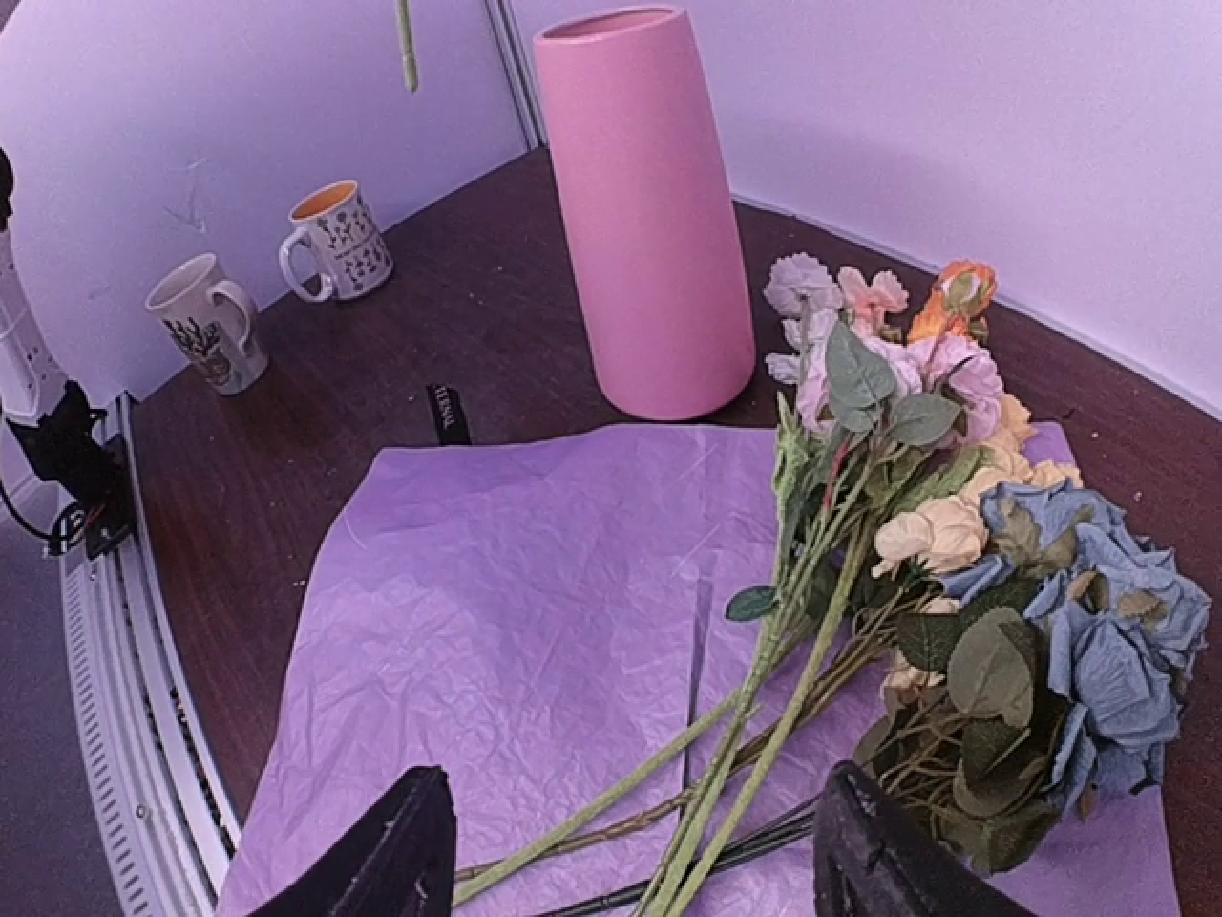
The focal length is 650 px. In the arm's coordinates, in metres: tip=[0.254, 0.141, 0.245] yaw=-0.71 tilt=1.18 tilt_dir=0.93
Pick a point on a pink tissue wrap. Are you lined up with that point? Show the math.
Pink tissue wrap: at (516, 629)
Where the gripper would land if lowered straight down: (706, 897)
Gap right in the image ≈ -0.101 m
Gap up in the image ≈ 0.156 m
Image right, in the arm's axes = (cos(yaw), sin(yaw)) = (cos(-0.71), sin(-0.71)) = (0.758, -0.652)
Image up, in the arm's axes = (-sin(yaw), cos(yaw)) = (0.652, 0.758)
Move = gap right × image right + gap up × image up = -0.101 × (0.758, -0.652) + 0.156 × (0.652, 0.758) = (0.025, 0.184) m
Target = tip + move = (0.254, 0.141) + (0.025, 0.184) = (0.279, 0.325) m
Distance to move = √(0.025² + 0.184²) = 0.186 m
Lined up (within 0.02 m)? 0.186 ≥ 0.02, so no
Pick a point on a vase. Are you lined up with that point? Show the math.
Vase: at (652, 230)
Where the gripper would land if lowered straight down: (706, 897)
Gap right in the image ≈ 0.006 m (measured parallel to the ground, though from here the point appears left of the landing spot)
Gap up in the image ≈ 0.312 m
Image right, in the arm's axes = (cos(yaw), sin(yaw)) = (cos(-0.71), sin(-0.71)) = (0.758, -0.652)
Image up, in the arm's axes = (-sin(yaw), cos(yaw)) = (0.652, 0.758)
Move = gap right × image right + gap up × image up = 0.006 × (0.758, -0.652) + 0.312 × (0.652, 0.758) = (0.208, 0.233) m
Target = tip + move = (0.254, 0.141) + (0.208, 0.233) = (0.462, 0.374) m
Distance to move = √(0.208² + 0.233²) = 0.312 m
Lined up (within 0.02 m)? 0.312 ≥ 0.02, so no
